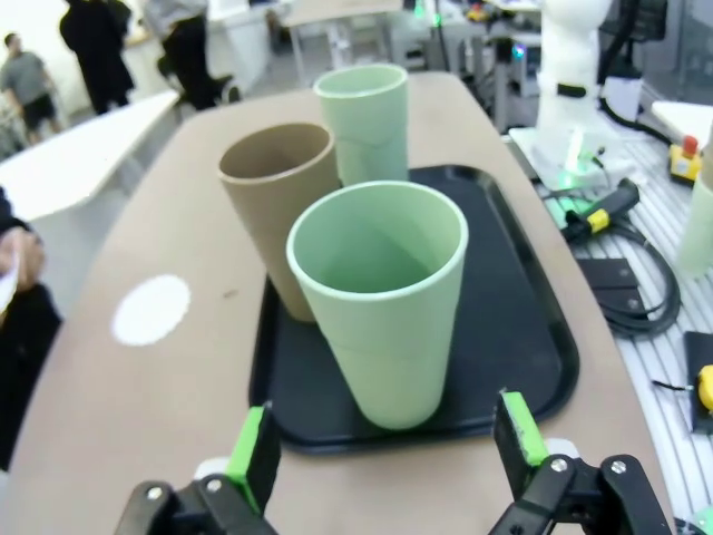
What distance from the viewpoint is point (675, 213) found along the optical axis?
0.60 m

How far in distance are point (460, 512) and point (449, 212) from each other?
7.70 inches

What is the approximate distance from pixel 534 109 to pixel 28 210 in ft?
9.29

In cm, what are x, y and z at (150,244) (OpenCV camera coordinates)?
(-27.5, -4.0, 49.8)

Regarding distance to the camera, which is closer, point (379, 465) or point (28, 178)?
point (379, 465)

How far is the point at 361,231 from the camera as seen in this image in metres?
0.24

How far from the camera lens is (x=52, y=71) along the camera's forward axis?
323.0 centimetres

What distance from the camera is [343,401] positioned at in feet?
1.01

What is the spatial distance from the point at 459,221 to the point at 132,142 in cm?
90.5

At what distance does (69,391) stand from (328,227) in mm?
348

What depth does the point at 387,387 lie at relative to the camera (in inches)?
8.94

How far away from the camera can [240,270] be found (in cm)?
43.4

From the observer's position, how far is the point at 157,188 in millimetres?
608

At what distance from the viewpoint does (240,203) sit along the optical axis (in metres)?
0.27

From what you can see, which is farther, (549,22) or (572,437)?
(549,22)

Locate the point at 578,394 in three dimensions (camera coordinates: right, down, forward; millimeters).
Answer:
(173, 93, 276)

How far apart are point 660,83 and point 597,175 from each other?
11.030 ft

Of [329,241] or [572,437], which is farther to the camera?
[572,437]

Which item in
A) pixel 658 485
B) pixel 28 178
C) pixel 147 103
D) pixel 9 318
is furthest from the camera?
pixel 147 103

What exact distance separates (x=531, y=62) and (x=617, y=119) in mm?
2367

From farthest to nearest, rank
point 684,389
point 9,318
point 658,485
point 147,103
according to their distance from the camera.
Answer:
point 147,103, point 9,318, point 684,389, point 658,485

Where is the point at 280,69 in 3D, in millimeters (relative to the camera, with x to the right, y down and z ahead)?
(-717, -1918, 3457)

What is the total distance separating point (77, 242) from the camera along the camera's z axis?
95.1cm
